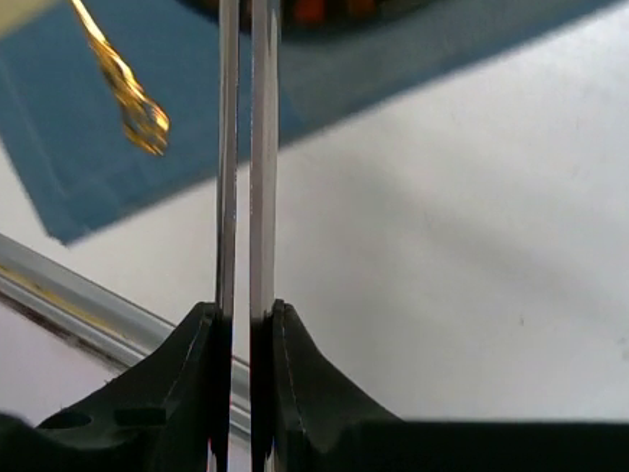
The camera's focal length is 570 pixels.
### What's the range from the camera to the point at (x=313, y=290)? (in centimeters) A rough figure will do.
Roughly 30 cm.

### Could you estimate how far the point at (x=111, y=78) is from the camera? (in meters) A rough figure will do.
Roughly 0.29 m.

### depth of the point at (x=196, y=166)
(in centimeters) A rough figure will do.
Roughly 29 cm.

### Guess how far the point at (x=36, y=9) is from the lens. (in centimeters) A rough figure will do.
Roughly 29 cm.

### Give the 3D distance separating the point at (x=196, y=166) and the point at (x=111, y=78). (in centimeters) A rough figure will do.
Roughly 6 cm.

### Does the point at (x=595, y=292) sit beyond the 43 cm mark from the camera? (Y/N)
N.

